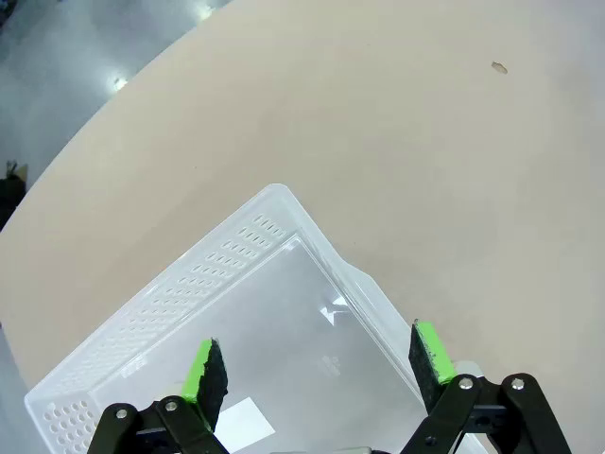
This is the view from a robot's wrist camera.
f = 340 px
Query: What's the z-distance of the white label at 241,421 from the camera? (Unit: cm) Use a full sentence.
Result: The range from the camera to the white label at 241,421 is 23.9 centimetres.
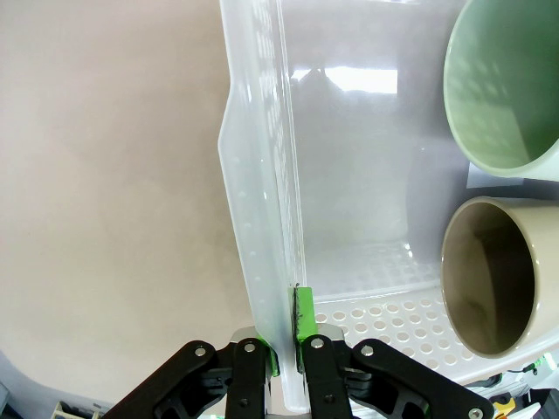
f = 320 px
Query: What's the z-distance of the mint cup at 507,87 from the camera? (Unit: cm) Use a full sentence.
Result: The range from the camera to the mint cup at 507,87 is 14.9 centimetres.
